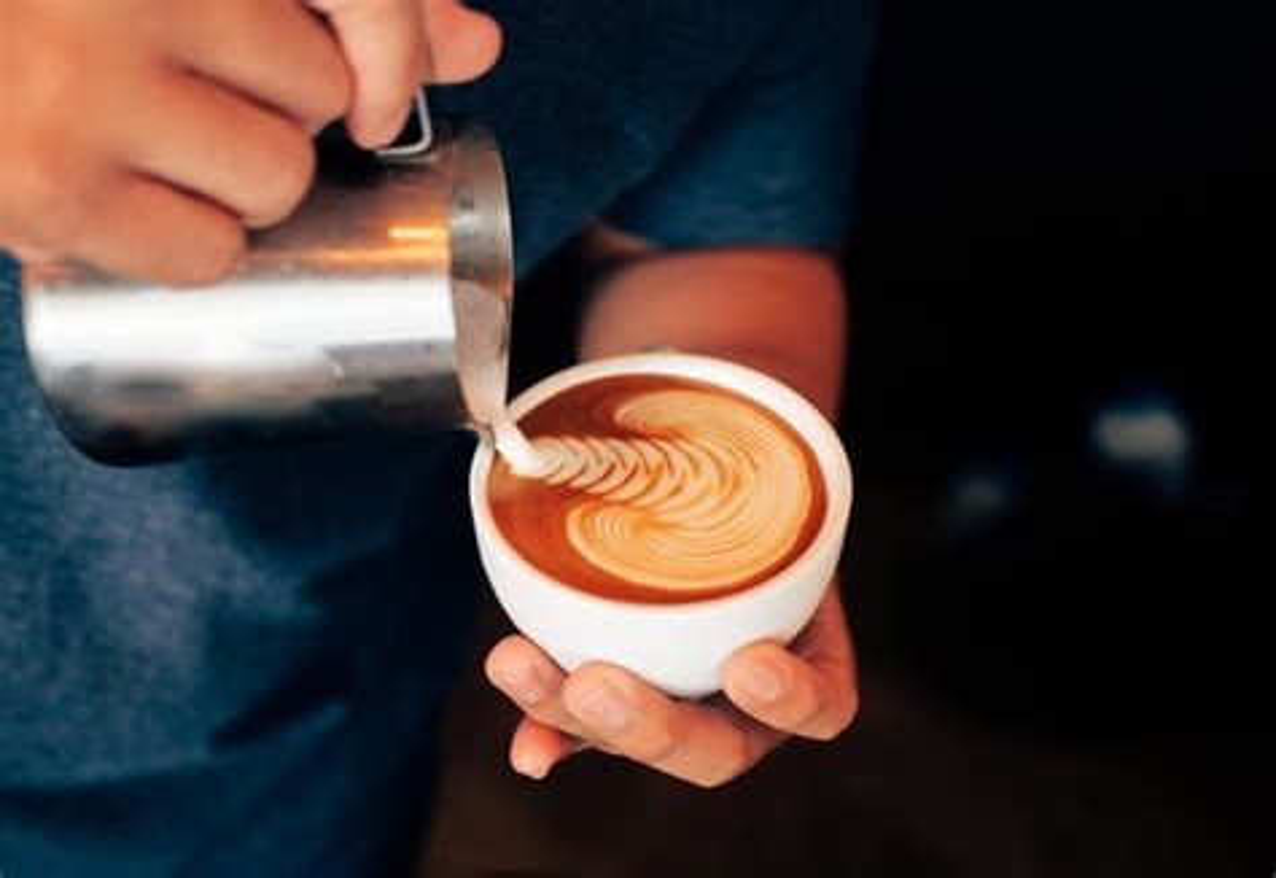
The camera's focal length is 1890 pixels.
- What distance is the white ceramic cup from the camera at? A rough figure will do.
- 484 mm
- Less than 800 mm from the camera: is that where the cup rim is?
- yep
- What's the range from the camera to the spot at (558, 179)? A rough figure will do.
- 586 mm
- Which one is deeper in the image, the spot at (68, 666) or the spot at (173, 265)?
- the spot at (68, 666)
